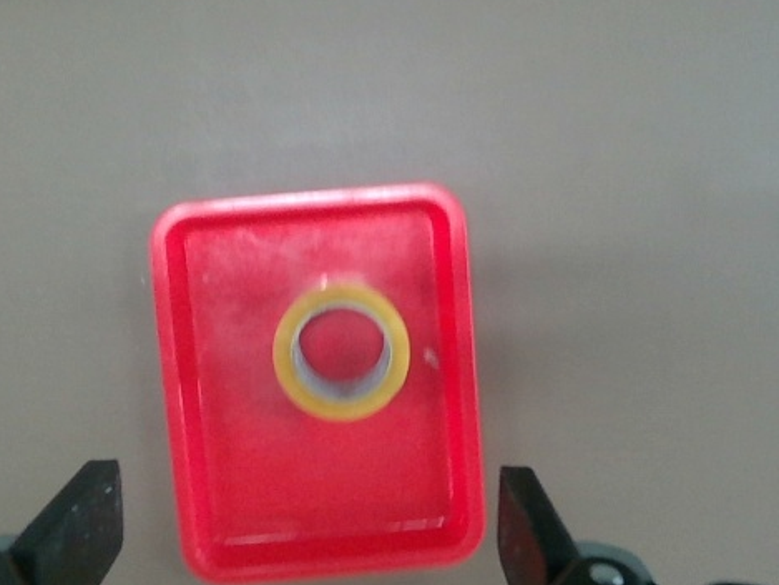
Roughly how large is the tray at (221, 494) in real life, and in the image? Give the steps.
Real span ≈ 33.1 cm
Edge pixels: (304, 192), (338, 573)
Span in pixels = √((338 − 304)² + (573 − 192)²) = 383 px
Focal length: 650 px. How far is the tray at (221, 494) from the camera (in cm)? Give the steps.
Depth = focal length × real span / span in pixels = 650 × 33.1 / 383 = 56.2 cm
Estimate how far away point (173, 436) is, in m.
0.547
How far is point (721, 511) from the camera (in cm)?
59.6
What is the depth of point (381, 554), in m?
0.564
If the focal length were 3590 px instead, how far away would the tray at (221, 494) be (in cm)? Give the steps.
Depth = focal length × real span / span in pixels = 3590 × 33.1 / 383 = 310.3 cm
